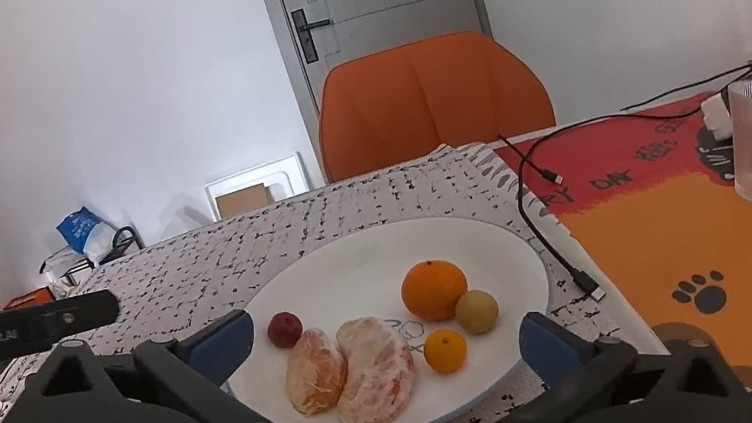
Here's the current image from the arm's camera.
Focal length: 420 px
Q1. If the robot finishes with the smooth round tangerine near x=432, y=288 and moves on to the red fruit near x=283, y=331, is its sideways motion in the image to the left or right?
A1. left

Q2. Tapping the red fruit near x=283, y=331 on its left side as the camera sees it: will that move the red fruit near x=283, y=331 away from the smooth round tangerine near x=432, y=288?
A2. no

